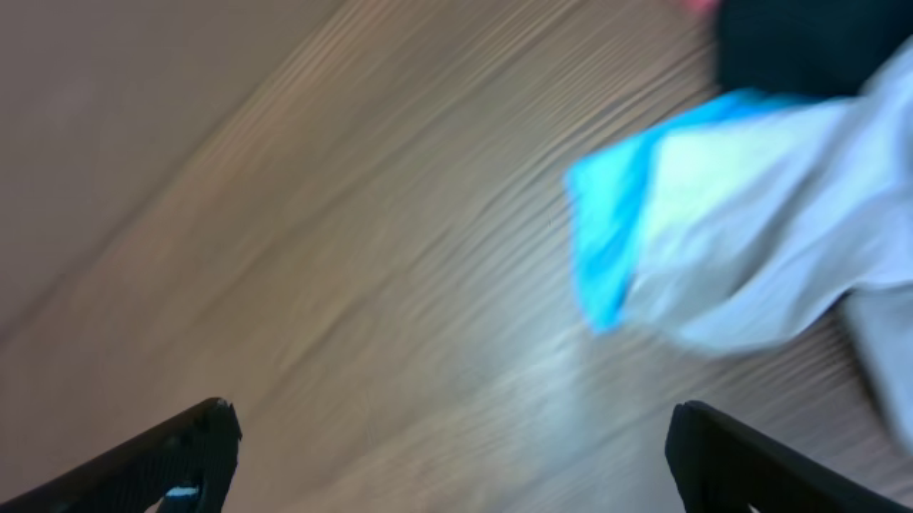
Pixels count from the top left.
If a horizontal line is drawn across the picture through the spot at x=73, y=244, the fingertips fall below it.
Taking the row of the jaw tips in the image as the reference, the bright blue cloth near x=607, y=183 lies above it.
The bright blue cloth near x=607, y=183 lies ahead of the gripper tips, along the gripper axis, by 24.5 centimeters.
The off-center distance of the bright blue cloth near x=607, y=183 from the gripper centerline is 10.7 centimeters to the right.
